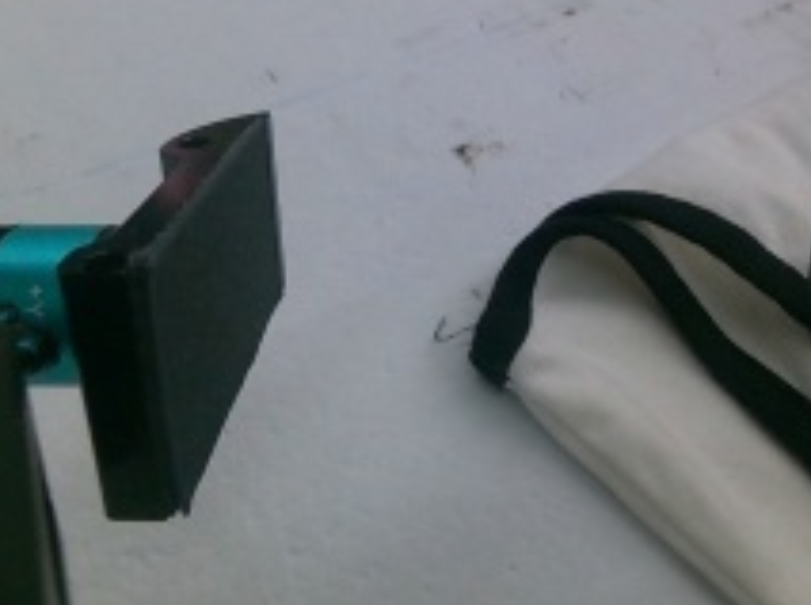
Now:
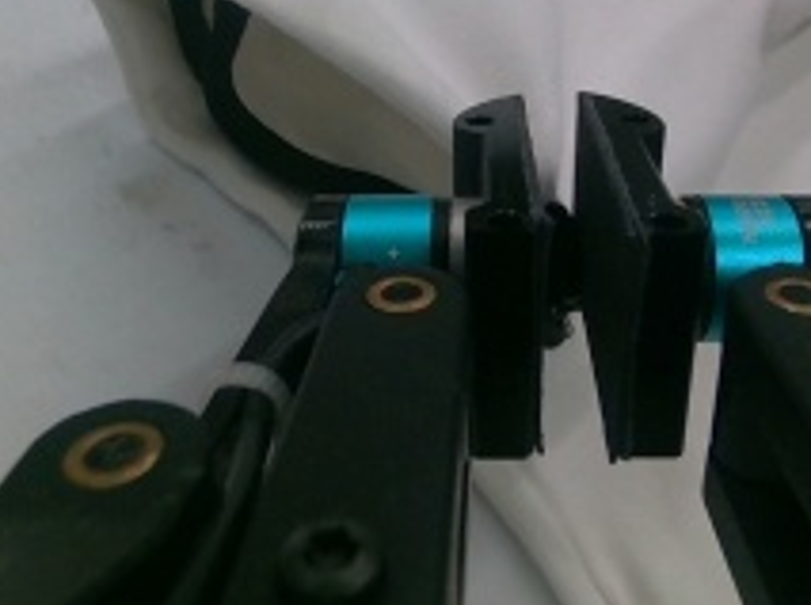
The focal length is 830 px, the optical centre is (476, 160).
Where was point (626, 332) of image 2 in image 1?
on the gripper
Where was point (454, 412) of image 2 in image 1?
on the gripper
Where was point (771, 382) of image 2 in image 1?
on the gripper
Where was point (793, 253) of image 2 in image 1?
on the gripper
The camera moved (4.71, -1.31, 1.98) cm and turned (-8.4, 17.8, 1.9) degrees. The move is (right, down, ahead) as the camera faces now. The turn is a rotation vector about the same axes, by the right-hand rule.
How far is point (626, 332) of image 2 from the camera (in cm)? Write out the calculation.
In image 1: it moves with the camera, so can't triangulate
Estimated depth: about 8.5 cm
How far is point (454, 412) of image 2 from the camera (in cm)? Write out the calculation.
In image 1: it moves with the camera, so can't triangulate
Estimated depth: about 6.0 cm
